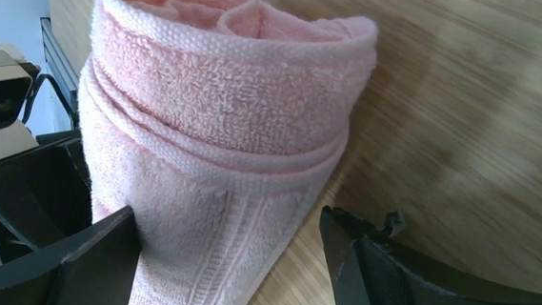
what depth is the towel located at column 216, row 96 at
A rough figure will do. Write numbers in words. ninety-two millimetres
